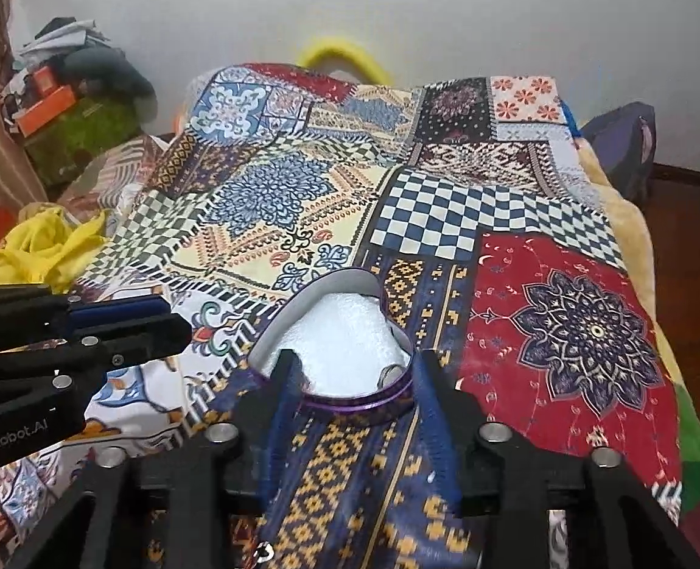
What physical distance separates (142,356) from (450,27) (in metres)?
1.385

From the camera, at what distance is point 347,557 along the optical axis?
0.153 metres

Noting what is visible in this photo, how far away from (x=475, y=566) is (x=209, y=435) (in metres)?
0.147

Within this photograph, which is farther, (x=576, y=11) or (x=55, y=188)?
(x=55, y=188)

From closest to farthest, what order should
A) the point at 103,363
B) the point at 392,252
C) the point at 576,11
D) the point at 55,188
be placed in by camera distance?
the point at 103,363, the point at 392,252, the point at 576,11, the point at 55,188

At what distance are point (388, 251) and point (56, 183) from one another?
5.928 feet

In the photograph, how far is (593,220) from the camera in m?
0.347

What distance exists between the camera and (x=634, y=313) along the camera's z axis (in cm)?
23.0

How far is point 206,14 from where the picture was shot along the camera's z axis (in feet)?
3.765

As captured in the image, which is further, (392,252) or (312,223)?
(312,223)

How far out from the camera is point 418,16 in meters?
1.060

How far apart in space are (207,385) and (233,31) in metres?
1.482

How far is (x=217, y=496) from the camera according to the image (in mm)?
62

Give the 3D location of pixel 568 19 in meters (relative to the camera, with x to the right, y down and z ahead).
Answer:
(0.771, -0.920, 0.910)

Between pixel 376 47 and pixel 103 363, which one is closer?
pixel 103 363

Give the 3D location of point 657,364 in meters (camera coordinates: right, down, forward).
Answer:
(0.212, 0.058, 0.192)

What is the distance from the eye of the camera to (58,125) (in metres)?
1.109

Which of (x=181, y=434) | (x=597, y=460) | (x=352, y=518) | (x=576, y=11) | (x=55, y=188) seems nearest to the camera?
(x=597, y=460)

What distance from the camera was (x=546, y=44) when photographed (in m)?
1.008

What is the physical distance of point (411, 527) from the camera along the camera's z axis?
0.157 meters

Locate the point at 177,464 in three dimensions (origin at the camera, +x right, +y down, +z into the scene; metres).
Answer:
(-0.037, 0.039, 0.069)

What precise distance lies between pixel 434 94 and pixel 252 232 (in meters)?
0.545

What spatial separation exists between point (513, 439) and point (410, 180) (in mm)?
316
